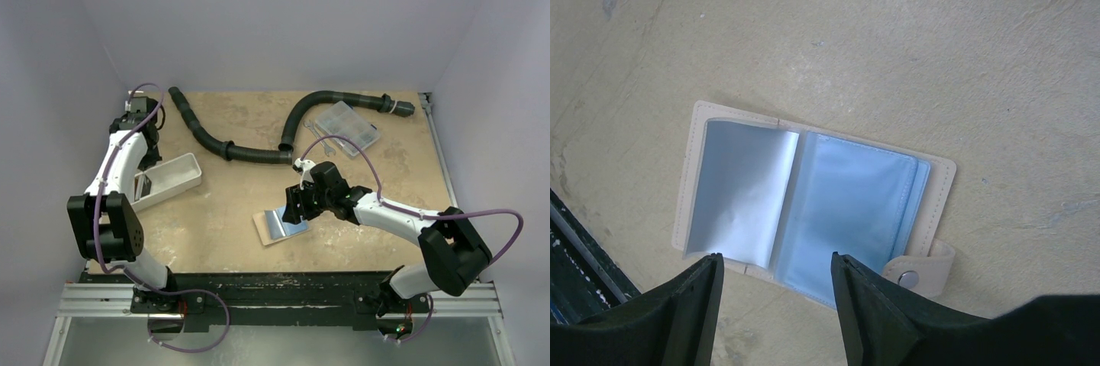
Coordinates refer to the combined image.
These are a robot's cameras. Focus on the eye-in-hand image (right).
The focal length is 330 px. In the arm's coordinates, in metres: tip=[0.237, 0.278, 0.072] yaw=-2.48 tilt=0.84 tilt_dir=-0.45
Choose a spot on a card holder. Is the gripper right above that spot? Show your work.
Card holder: pixel (849, 205)
Spot straight below the gripper: (818, 224)
Offset right in the picture ≈ 0.018 m
Offset up in the picture ≈ 0.012 m
Picture right, in the arm's axes = (cos(yaw), sin(yaw)) = (cos(-2.48), sin(-2.48)) = (-0.789, -0.614)
Picture up, in the arm's axes = (-sin(yaw), cos(yaw)) = (0.614, -0.789)
Move = offset right · picture right + offset up · picture up = 0.018 · (-0.789, -0.614) + 0.012 · (0.614, -0.789) = (-0.007, -0.021) m
New position = tip + move = (0.237, 0.278) + (-0.007, -0.021) = (0.230, 0.257) m
Distance to move = √((-0.007)² + (-0.021)²) = 0.022 m
Lined up (within 0.02 m)? 0.022 ≥ 0.02, so no
